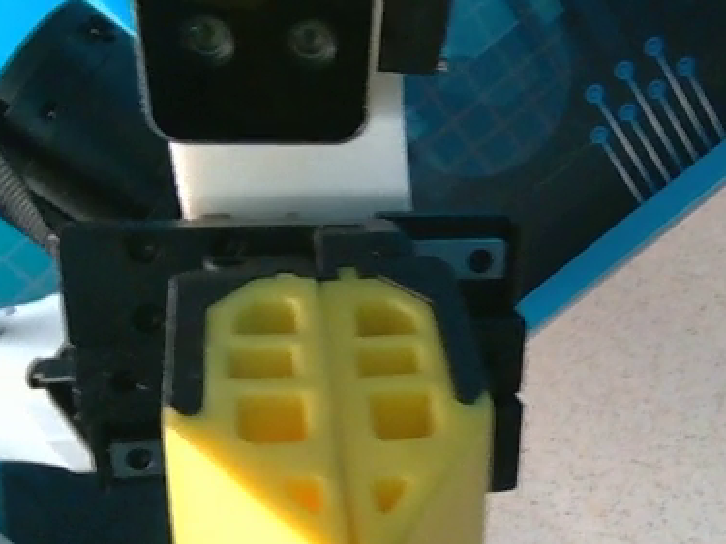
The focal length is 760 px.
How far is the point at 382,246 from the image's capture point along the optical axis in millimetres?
153

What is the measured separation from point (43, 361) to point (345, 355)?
20.7 centimetres

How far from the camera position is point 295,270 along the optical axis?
152 millimetres

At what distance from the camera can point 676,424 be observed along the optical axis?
1.799 ft

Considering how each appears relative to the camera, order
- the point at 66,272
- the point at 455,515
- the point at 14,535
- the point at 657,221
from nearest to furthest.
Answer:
the point at 455,515 < the point at 66,272 < the point at 657,221 < the point at 14,535

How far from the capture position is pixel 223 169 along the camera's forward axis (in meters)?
0.17

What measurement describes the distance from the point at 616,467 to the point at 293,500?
51.3cm

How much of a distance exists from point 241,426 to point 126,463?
7.6cm

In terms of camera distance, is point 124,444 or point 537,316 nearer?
point 124,444

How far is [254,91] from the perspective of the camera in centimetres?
14.9

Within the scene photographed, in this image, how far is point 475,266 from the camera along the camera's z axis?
182 millimetres

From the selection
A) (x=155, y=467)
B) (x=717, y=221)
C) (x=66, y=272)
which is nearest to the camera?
(x=66, y=272)

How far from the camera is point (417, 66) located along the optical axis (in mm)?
152

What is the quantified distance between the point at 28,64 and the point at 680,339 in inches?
21.35

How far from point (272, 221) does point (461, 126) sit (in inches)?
23.94

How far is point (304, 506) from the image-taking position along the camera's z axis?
10.2 centimetres

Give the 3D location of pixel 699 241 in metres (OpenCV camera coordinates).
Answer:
(0.315, -0.029, 0.684)

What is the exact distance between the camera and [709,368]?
567 mm

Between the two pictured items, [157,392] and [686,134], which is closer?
[157,392]

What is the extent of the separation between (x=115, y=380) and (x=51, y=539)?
79.7 cm

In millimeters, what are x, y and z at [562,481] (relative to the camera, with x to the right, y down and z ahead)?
(159, 167, 586)

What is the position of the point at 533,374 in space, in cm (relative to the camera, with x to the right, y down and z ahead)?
(16.2, 9.7, 70.5)

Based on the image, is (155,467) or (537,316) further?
(537,316)
